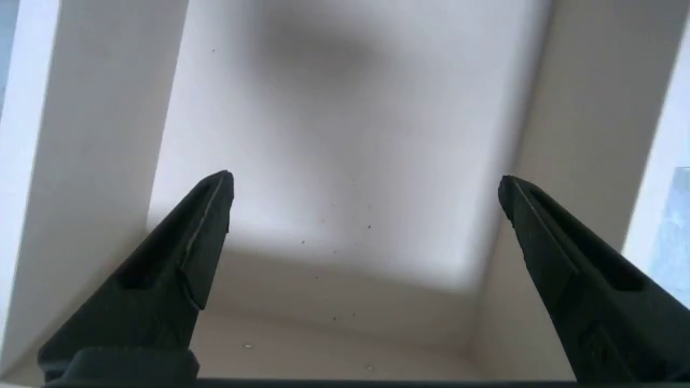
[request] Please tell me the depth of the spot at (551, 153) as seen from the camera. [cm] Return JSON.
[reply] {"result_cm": 26.3}
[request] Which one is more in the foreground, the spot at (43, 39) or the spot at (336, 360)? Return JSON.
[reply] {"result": "spot at (43, 39)"}
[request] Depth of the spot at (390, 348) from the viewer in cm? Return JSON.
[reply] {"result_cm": 33.4}
